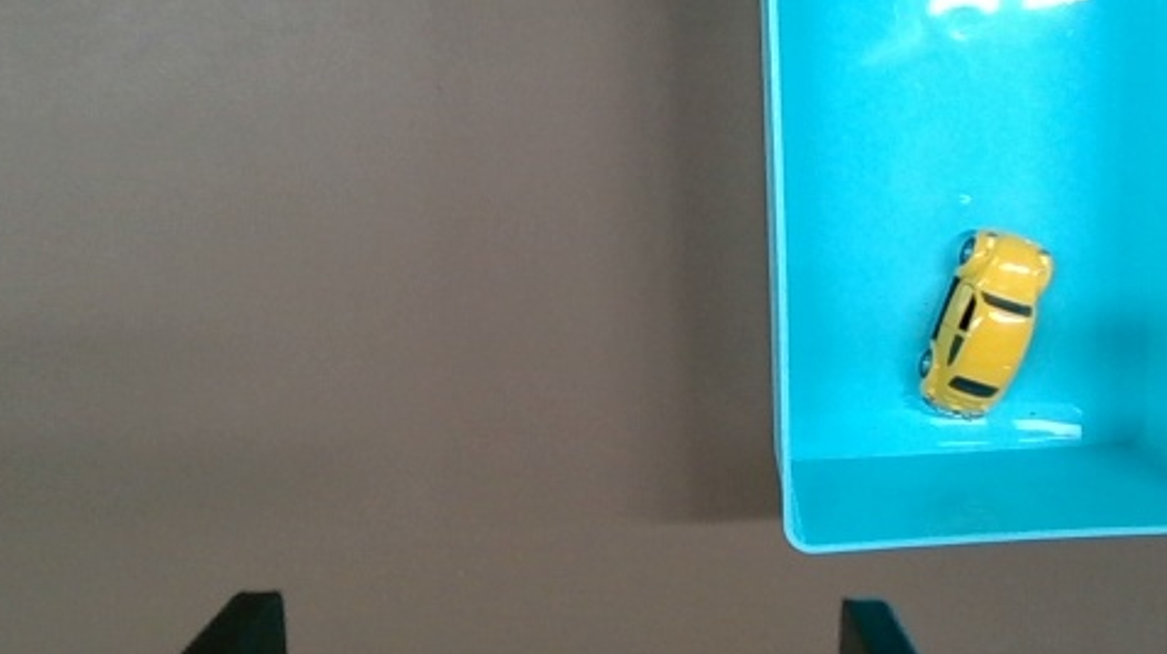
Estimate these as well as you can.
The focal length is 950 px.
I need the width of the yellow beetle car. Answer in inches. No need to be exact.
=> About 2 in
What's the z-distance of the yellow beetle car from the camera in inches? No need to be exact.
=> About 21 in
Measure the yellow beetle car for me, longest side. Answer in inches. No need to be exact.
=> About 4 in
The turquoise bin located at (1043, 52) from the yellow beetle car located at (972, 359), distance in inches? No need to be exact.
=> About 7 in
